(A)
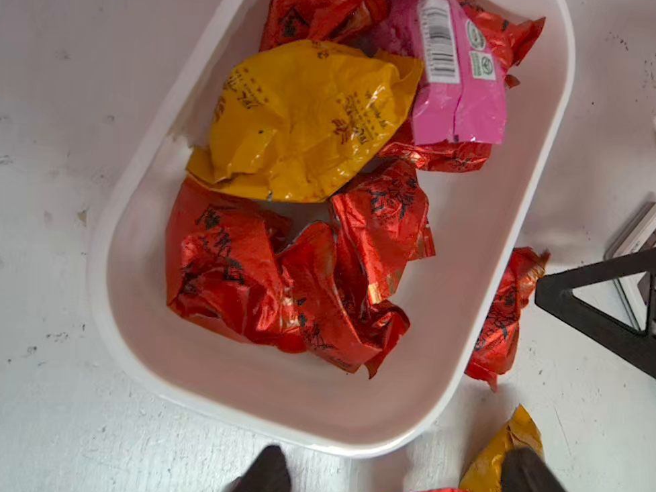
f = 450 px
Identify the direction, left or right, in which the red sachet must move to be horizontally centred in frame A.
Left.
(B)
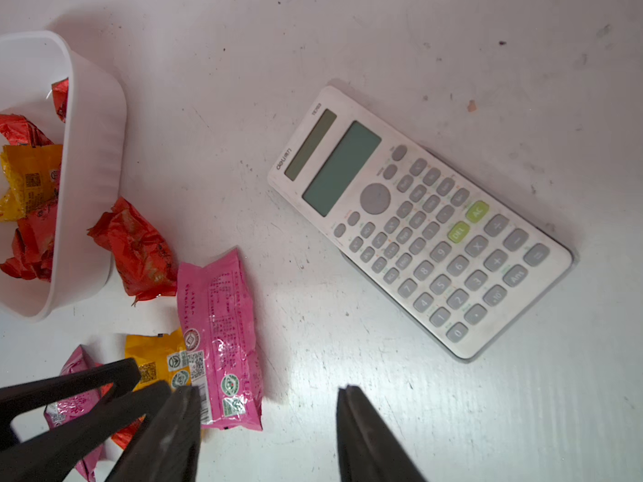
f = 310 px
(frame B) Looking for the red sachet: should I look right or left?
Left.
